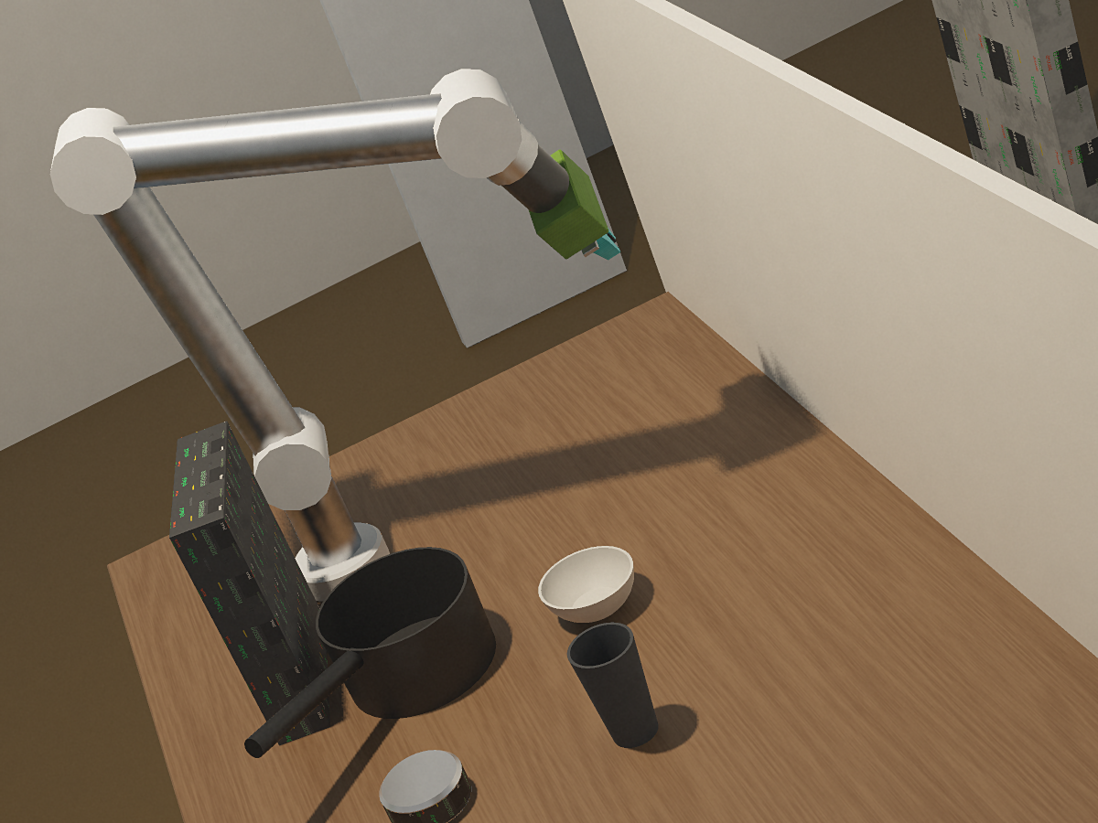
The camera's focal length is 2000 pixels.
- the bowl at (x=588, y=583)-to-spot at (x=109, y=801) depth gap: 1.10 m
- camera depth of the spot at (x=286, y=774): 2.05 m
- real distance the pot at (x=388, y=616) to the bowl at (x=588, y=583): 0.23 m
- depth reading for the spot at (x=398, y=806): 1.89 m
